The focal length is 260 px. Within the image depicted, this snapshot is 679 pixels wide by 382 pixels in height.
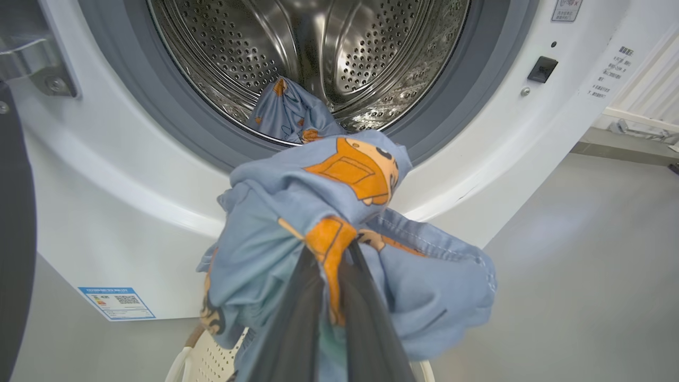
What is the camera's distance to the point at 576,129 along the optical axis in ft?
0.885

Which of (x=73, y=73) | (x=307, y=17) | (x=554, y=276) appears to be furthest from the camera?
(x=554, y=276)

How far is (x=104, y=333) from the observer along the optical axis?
38.7 centimetres

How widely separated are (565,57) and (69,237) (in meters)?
0.529

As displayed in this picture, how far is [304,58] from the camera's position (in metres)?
0.487

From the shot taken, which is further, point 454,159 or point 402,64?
point 402,64

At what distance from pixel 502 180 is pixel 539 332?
0.427 metres

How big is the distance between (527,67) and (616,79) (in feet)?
0.300

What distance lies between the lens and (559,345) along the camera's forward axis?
501mm

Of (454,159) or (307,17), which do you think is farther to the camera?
(307,17)

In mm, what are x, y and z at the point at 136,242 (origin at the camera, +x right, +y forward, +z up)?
(-229, 294, -66)

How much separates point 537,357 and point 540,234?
0.383 metres

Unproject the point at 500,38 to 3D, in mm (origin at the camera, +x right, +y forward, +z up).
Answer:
(135, 210, 121)

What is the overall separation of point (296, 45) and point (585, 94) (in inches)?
16.65

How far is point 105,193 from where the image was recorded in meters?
0.242

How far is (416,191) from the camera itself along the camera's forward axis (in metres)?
0.324

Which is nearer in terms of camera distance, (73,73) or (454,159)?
(73,73)

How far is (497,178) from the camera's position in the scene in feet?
1.009

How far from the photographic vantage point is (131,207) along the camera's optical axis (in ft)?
0.850

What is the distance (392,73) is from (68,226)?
543mm

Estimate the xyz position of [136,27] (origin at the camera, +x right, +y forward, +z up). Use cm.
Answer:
(-13.8, 17.4, 10.8)

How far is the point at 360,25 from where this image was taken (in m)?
0.473

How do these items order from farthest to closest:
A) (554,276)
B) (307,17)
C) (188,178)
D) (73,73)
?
(554,276)
(307,17)
(188,178)
(73,73)
